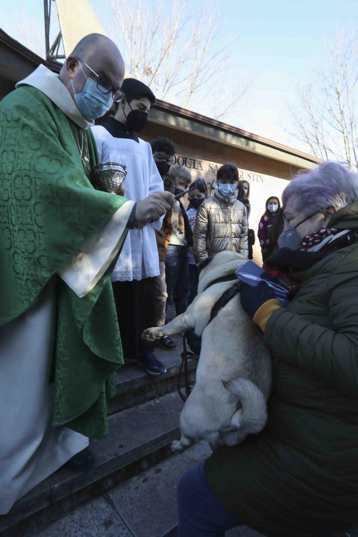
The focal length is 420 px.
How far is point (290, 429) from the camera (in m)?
0.88
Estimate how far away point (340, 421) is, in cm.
84.3
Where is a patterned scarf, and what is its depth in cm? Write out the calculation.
Pixel: (316, 238)
Endpoints: (300, 248), (337, 229)
Apparent span = √((337 - 300)² + (248 - 229)²) = 42 px
Actual span ≈ 9.8 cm
Distance from the camera = focal length × actual span / apparent span = 420 × 9.8 / 42 = 98.0 cm
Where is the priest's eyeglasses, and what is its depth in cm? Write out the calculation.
Pixel: (106, 85)
Endpoints: (77, 58), (121, 100)
Apparent span = √((121 - 77)² + (100 - 58)²) = 61 px
Actual span ≈ 18.5 cm
Distance from the camera = focal length × actual span / apparent span = 420 × 18.5 / 61 = 127.4 cm
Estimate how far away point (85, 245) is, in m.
1.12
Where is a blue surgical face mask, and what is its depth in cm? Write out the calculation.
Pixel: (92, 100)
Endpoints: (71, 79), (104, 115)
Apparent span = √((104 - 71)² + (115 - 79)²) = 49 px
Actual span ≈ 14.6 cm
Distance from the camera = focal length × actual span / apparent span = 420 × 14.6 / 49 = 125.1 cm
